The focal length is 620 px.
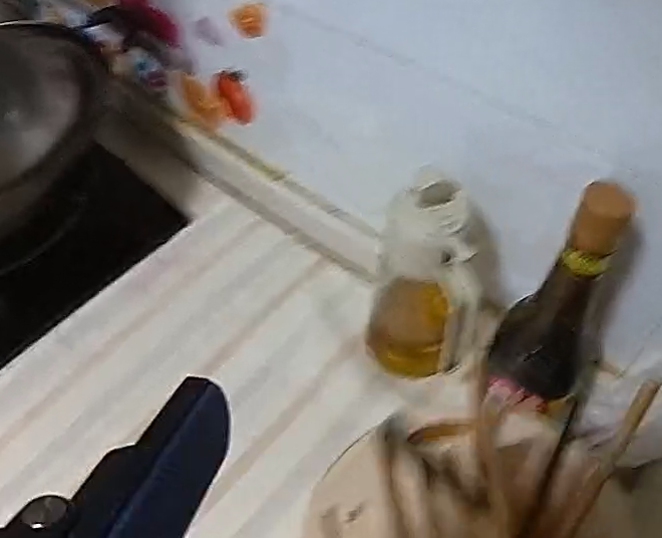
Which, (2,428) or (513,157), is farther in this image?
(2,428)

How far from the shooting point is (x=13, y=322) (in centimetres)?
53.7

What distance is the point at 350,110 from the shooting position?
1.612ft

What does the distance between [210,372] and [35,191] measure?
214mm

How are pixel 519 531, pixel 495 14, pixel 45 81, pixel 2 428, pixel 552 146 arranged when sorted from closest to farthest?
pixel 519 531, pixel 495 14, pixel 552 146, pixel 2 428, pixel 45 81

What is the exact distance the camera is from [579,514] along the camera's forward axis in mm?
238

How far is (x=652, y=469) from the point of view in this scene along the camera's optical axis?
17.75 inches

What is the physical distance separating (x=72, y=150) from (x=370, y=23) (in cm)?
28.3

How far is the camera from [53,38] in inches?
22.39

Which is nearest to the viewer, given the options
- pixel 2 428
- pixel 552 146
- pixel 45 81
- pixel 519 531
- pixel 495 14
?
pixel 519 531

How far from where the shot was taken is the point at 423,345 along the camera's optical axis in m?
0.477

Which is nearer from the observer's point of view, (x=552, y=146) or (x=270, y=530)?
(x=552, y=146)

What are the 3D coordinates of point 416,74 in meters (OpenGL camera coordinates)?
(0.059, 0.139, -0.422)

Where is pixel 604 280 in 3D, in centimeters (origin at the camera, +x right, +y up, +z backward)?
(19.9, -1.1, -41.9)

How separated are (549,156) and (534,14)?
0.100 metres

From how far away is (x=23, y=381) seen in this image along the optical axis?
50.3cm

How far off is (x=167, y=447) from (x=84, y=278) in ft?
1.737

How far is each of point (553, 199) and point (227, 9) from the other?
0.336 metres

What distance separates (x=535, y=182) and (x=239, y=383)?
0.292 m

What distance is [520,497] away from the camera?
9.74 inches

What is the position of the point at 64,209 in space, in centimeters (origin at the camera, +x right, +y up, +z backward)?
(-25.7, 5.0, -54.7)

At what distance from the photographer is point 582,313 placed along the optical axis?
382mm

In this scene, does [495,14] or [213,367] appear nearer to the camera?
[495,14]
